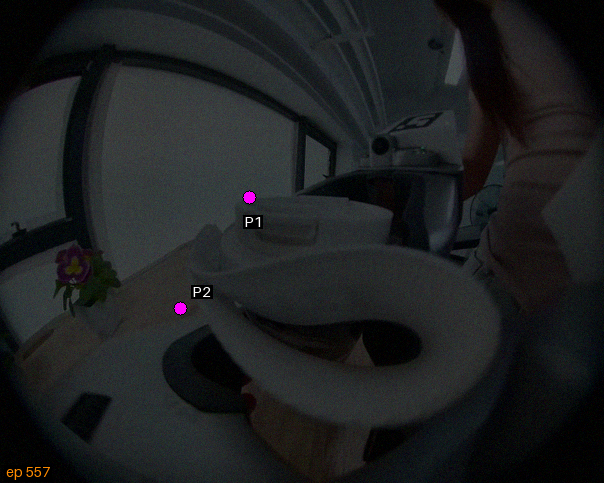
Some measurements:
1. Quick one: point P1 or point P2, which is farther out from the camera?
point P1
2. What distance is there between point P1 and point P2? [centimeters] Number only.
99.2
